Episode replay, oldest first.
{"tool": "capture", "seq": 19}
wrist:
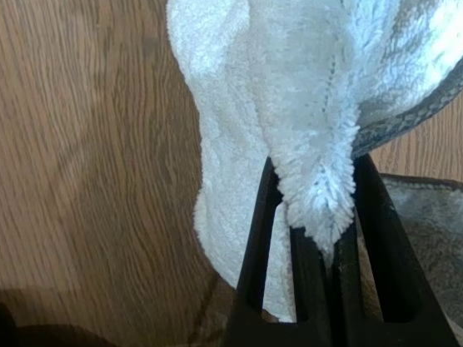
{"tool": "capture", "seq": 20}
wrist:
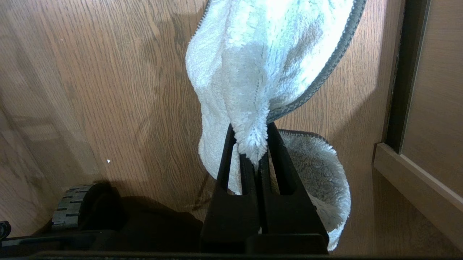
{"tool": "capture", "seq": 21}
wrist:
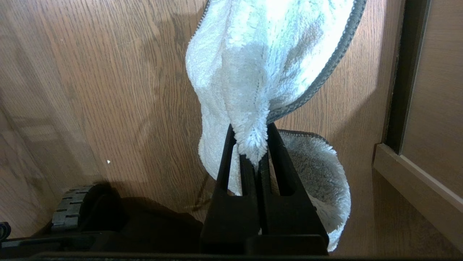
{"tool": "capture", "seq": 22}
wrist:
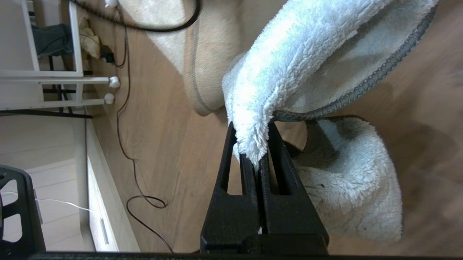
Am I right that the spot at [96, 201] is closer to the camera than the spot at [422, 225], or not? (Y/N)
N
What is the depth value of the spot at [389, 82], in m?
0.279
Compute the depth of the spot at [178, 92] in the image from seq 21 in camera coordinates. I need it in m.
0.454
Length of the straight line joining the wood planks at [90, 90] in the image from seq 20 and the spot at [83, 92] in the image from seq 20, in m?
0.016
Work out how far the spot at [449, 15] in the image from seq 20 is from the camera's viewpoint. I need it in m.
0.359
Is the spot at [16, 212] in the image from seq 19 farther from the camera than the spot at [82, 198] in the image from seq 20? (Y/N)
Y
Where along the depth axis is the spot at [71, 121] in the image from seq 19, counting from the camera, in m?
0.479
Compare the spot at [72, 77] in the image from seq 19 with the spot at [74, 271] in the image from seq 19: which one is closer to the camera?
spot at [72, 77] in the image from seq 19
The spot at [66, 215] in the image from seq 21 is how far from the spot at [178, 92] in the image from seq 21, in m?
0.307
